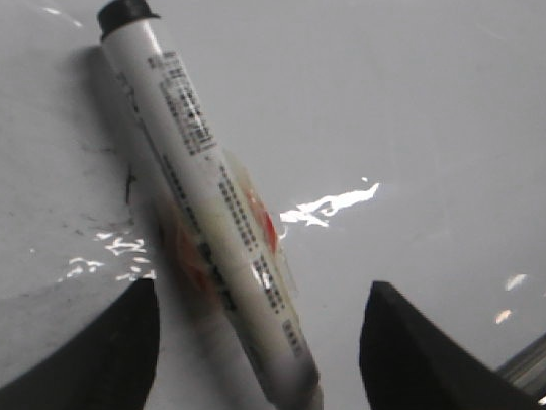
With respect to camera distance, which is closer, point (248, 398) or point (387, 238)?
point (248, 398)

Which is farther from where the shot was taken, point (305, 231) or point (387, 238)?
point (387, 238)

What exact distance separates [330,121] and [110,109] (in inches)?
2.95

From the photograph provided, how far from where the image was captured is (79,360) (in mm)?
78

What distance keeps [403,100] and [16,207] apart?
0.140 meters

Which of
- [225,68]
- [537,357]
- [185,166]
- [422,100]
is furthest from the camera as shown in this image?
[537,357]

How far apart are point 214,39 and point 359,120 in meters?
0.061

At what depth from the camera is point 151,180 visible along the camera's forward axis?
0.134m

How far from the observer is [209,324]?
0.142m

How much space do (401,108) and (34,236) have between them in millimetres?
136

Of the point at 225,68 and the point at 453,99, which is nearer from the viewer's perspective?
the point at 225,68

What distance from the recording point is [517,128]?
9.37 inches

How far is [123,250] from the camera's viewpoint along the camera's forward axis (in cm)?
12.9

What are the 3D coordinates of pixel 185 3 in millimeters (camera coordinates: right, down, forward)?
(-25, -58, 141)

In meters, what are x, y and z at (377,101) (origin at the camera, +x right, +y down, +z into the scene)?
(0.039, -0.038, 0.184)

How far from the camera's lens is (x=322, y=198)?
0.546 ft

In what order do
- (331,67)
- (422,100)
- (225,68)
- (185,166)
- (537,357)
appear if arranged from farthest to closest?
(537,357)
(422,100)
(331,67)
(225,68)
(185,166)

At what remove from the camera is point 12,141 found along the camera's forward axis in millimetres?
115

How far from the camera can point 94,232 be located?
0.125 m

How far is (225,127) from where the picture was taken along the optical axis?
146 millimetres

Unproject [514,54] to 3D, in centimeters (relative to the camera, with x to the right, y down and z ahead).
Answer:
(11.6, -7.3, 24.0)

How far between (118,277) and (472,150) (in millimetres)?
159

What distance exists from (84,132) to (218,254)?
0.046 meters
